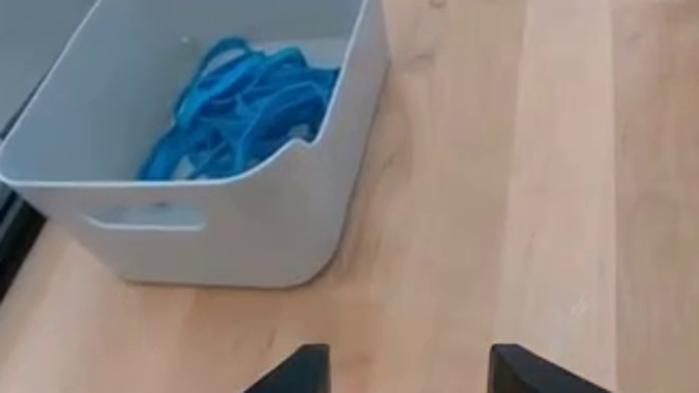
* **camera-to-spot at 546,253 distance:** 29.3 cm
* **larger camera distance the spot at 317,334 or the spot at 509,137:** the spot at 509,137
* **the spot at 479,255/the spot at 477,69 closer to camera:** the spot at 479,255
* **the spot at 531,35 z distance from camera:** 38.8 cm
